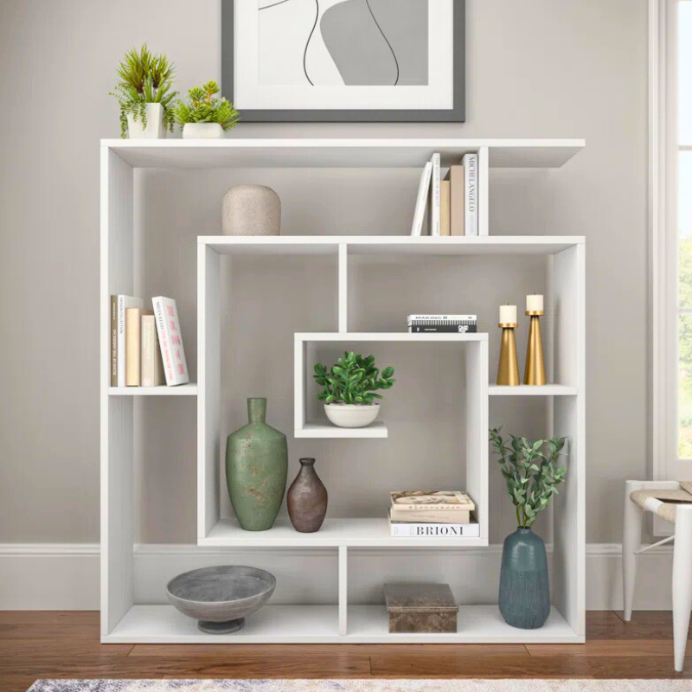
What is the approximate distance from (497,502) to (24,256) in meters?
1.72

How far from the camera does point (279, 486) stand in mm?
2035

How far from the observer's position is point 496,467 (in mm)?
2221

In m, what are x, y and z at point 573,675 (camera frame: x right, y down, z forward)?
(0.57, 0.83, 1.75)

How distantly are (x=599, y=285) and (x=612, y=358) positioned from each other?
0.24 metres

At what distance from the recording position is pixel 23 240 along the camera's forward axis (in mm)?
2242

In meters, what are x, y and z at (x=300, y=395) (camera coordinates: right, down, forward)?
(-0.12, 0.14, 1.91)

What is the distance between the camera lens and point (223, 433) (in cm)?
224

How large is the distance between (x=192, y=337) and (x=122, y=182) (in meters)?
0.52

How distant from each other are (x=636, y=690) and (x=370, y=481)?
36.6 inches

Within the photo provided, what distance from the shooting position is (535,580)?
1.95 meters

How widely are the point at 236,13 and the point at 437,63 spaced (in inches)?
26.0

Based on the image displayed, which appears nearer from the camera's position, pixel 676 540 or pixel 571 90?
pixel 676 540

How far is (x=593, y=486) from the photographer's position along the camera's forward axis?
2238 millimetres

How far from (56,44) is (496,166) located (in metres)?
1.46

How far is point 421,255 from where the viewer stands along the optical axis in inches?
87.7

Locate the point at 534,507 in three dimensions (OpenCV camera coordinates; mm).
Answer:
(536, 460, 1978)

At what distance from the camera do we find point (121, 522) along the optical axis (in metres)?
2.05

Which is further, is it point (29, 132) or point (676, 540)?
point (29, 132)

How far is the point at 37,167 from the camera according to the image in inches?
88.2
